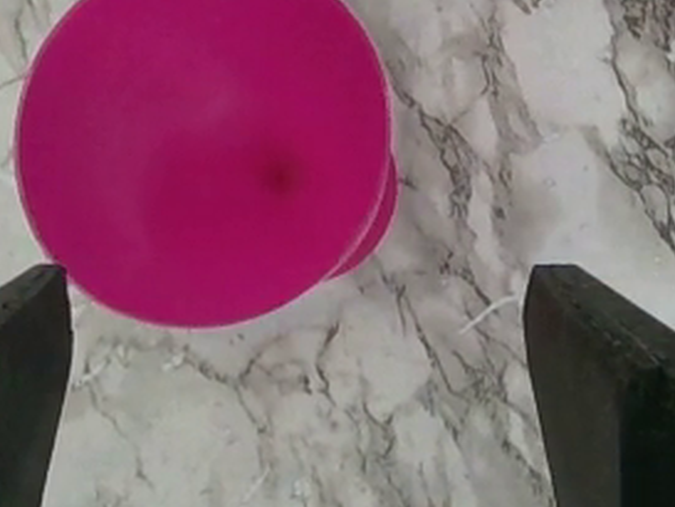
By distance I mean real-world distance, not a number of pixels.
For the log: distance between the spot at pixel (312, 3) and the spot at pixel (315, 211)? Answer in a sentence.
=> It comes to 5 cm.
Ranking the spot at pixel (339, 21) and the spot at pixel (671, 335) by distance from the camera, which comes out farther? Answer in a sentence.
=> The spot at pixel (339, 21) is deeper.
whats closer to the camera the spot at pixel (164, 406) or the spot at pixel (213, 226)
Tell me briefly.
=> The spot at pixel (213, 226).
